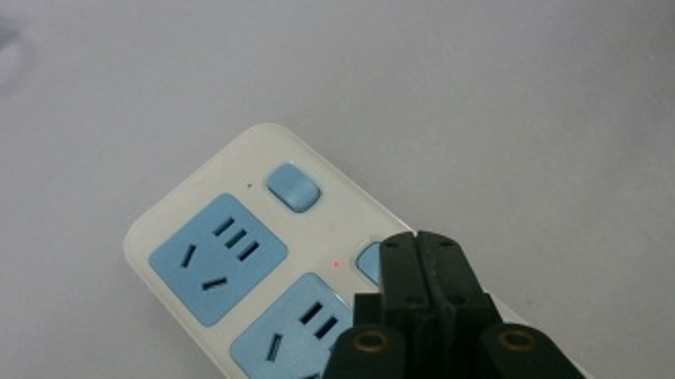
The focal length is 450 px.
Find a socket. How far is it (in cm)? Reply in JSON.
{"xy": [216, 257], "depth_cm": 14.2}
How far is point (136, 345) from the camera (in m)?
0.161
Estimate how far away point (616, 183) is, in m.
0.180
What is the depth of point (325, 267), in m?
0.139
